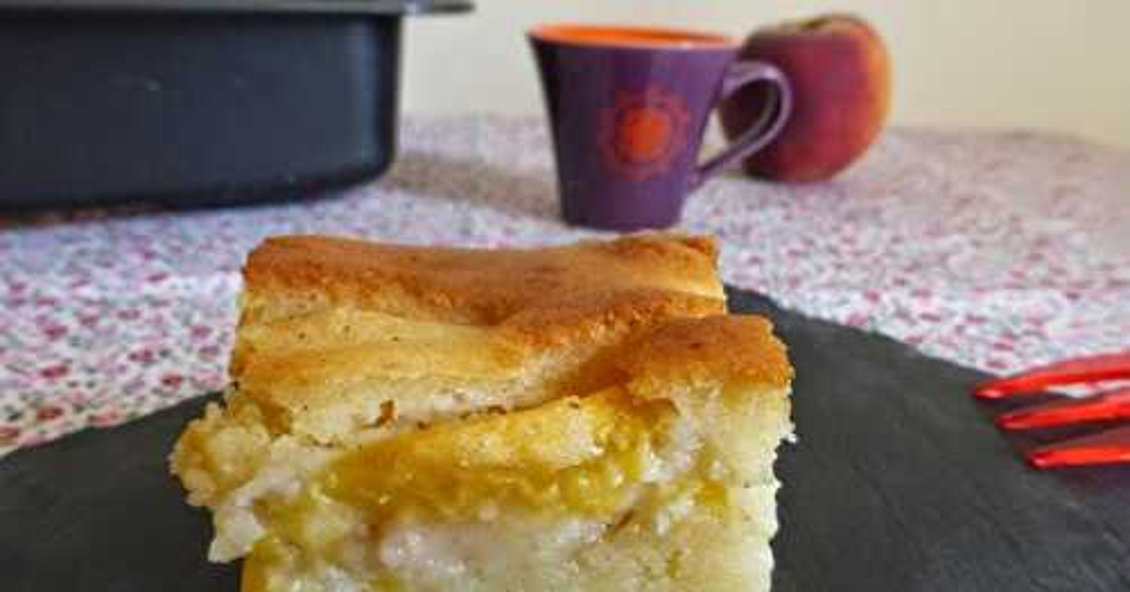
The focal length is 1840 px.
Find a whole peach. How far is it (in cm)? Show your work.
Position in the image: (819, 96)
Edges: (771, 177), (859, 19)
Apparent size = √((859 - 771)² + (177 - 19)²) = 181 px
Physical size ≈ 7.2 cm
Distance = focal length · physical size / apparent size = 1840 · 7.2 / 181 = 73.2 cm
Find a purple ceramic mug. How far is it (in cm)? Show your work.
Position in the image: (642, 116)
Edges: (554, 141), (785, 80)
Apparent size = √((785 - 554)² + (141 - 80)²) = 239 px
Physical size ≈ 8.4 cm
Distance = focal length · physical size / apparent size = 1840 · 8.4 / 239 = 64.7 cm
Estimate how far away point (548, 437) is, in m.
0.433
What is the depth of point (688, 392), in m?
0.437
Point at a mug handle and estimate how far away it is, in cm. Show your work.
Position in the image: (762, 123)
Edges: (697, 186), (774, 66)
Apparent size = √((774 - 697)² + (186 - 66)²) = 143 px
Physical size ≈ 5.5 cm
Distance = focal length · physical size / apparent size = 1840 · 5.5 / 143 = 70.8 cm
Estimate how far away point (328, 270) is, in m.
0.468
